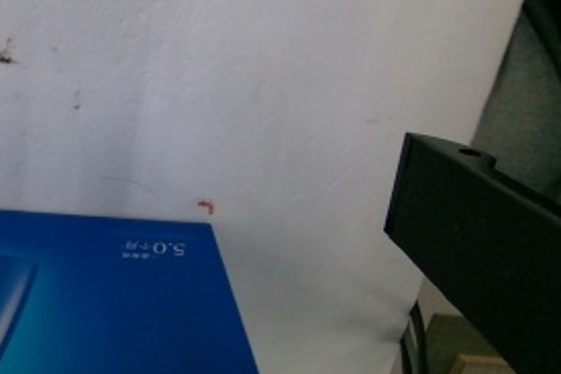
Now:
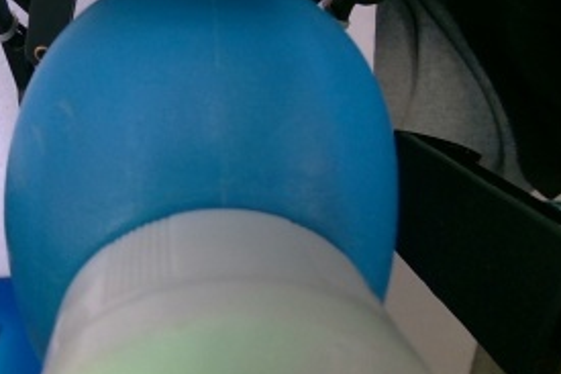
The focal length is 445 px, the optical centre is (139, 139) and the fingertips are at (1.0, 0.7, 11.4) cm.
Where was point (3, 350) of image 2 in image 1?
[42, 293]
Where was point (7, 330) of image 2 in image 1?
[44, 271]
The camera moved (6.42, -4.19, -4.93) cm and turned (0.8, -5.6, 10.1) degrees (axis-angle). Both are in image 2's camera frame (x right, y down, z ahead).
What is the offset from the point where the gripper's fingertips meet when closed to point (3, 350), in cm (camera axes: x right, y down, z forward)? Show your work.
Match in image 1: (42, 293)
Lens distortion: small
Corrected for the turn = (42, 293) rotated by (-0.8, 5.6, -10.1) degrees = (115, 309)
Parallax in x = 115 − 3 = 112 px
Pixels from centre = 115 − 139 = -24 px
Depth = (focal length × move right − pixels from centre × move ahead) / parallax = (445 × 6.42 − (-24) × (-4.93)) / 112 = (2856.9 − 118.32) / 112 = 2738.58 / 112 = 24.5 cm
Right of the camera = (x − centre x) × depth / focal length = (3 − 139) × 24.5 / 445 = -7.5 cm
Down from the camera = (y − centre y) × depth / focal length = (350 − 139) × 24.5 / 445 = 11.6 cm
Offset = (right, down, depth) − fingertips = (-7.5, 11.6, 24.5) − (1.0, 0.7, 11.4) = (-8.5, 10.9, 13.1) cm
Between the fingers? no
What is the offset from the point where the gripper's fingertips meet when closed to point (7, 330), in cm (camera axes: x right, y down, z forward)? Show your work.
Match in image 1: (44, 271)
Lens distortion: small
Corrected for the turn = (44, 271) rotated by (-0.8, 5.6, -10.1) degrees = (113, 287)
Parallax in x = 113 − 7 = 106 px
Pixels from centre = 113 − 139 = -26 px
Depth = (focal length × move right − pixels from centre × move ahead) / parallax = (445 × 6.42 − (-26) × (-4.93)) / 106 = (2856.9 − 128.18) / 106 = 2728.72 / 106 = 25.7 cm
Right of the camera = (x − centre x) × depth / focal length = (7 − 139) × 25.7 / 445 = -7.6 cm
Down from the camera = (y − centre y) × depth / focal length = (330 − 139) × 25.7 / 445 = 11.0 cm
Offset = (right, down, depth) − fingertips = (-7.6, 11.0, 25.7) − (1.0, 0.7, 11.4) = (-8.6, 10.3, 14.3) cm
Between the fingers? no
